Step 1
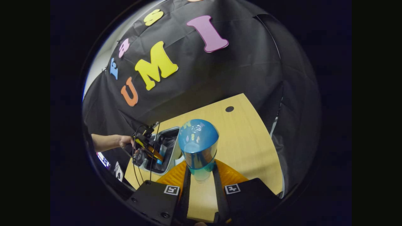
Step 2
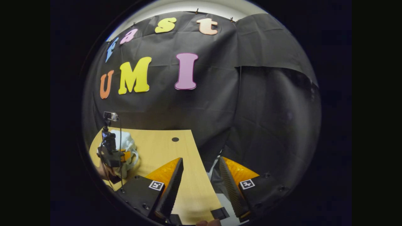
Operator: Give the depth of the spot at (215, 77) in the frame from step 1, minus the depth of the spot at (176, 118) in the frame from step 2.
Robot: -0.181 metres
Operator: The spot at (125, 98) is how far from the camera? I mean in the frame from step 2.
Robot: 0.665 metres
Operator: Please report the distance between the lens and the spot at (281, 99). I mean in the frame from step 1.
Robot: 0.702 metres
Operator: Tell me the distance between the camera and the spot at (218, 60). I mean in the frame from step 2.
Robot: 0.698 metres
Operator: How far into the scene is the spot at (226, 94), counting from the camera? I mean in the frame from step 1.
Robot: 0.740 metres
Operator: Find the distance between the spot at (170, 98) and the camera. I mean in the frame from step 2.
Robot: 0.757 metres
